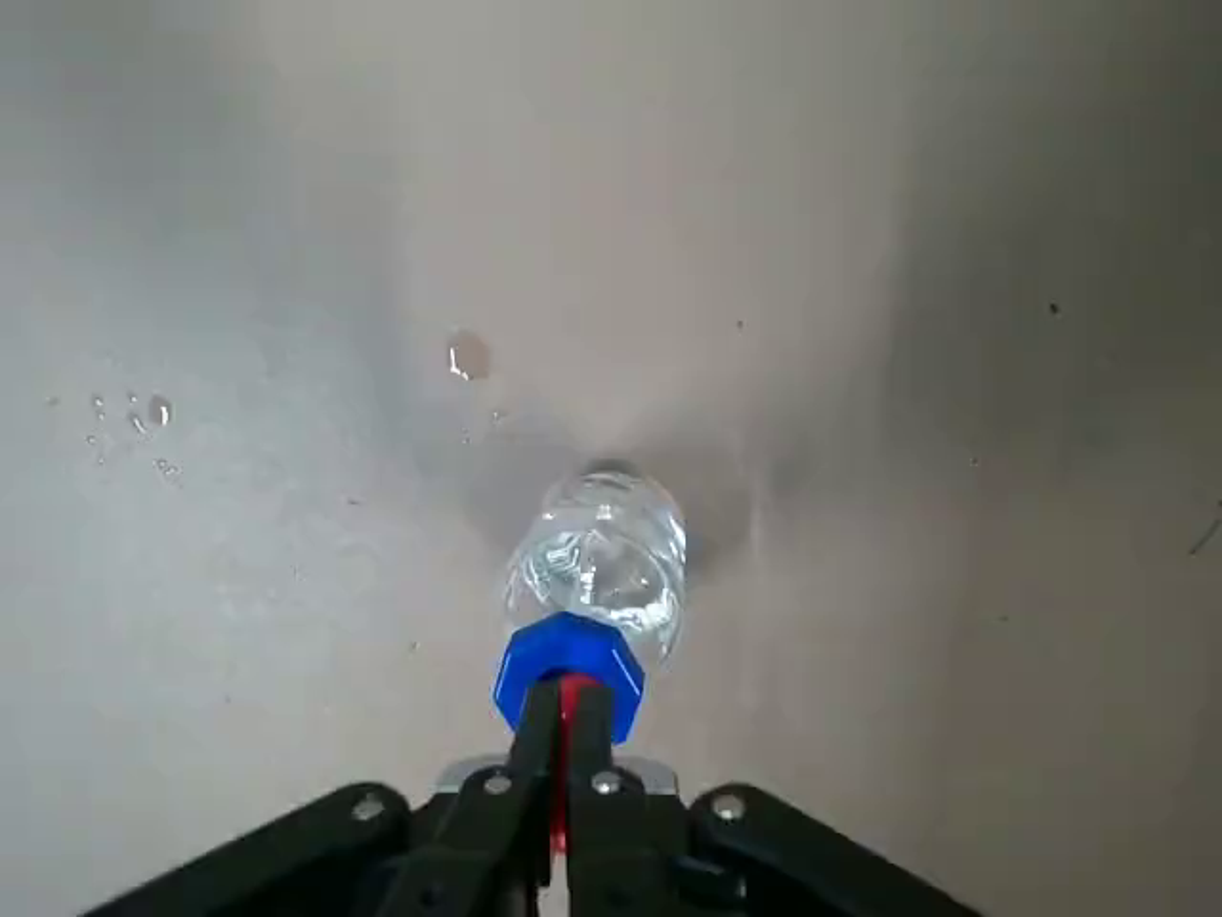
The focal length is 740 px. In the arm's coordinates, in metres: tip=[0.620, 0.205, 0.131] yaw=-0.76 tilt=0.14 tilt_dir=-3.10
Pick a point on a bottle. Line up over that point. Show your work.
Bottle: at (600, 554)
Where the gripper would land: (586, 674)
Gap right in the picture ≈ 0.000 m
Gap up in the picture ≈ 0.016 m
Picture right, in the arm's axes = (cos(yaw), sin(yaw)) = (cos(-0.76), sin(-0.76)) = (0.725, -0.689)
Picture up, in the arm's axes = (-sin(yaw), cos(yaw)) = (0.689, 0.725)
Move = gap right × picture right + gap up × picture up = 0.000 × (0.725, -0.689) + 0.016 × (0.689, 0.725) = (0.011, 0.012) m
Goal = tip + move = (0.620, 0.205) + (0.011, 0.012) = (0.631, 0.217) m
Distance to move = √(0.011² + 0.012²) = 0.016 m
Lined up already (within 0.02 m)? 0.016 < 0.02, so yes
